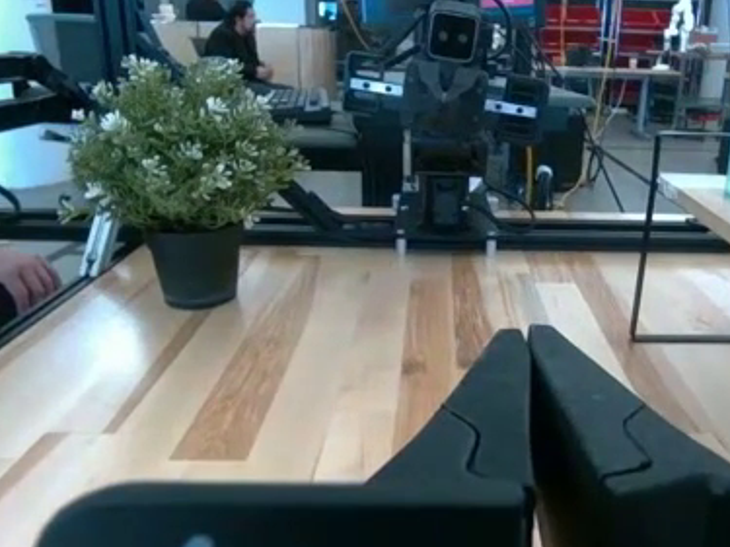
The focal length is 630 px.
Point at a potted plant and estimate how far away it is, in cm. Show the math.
Position in the image: (185, 160)
Edge pixels: (122, 223), (267, 111)
Apparent size = sqrt((267 - 122)**2 + (223 - 111)**2) = 183 px
Physical size ~ 15.4 cm
Depth = focal length * physical size / apparent size = 630 * 15.4 / 183 = 53.0 cm
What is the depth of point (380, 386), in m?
0.466
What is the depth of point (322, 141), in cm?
114.5
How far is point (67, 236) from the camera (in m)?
0.763
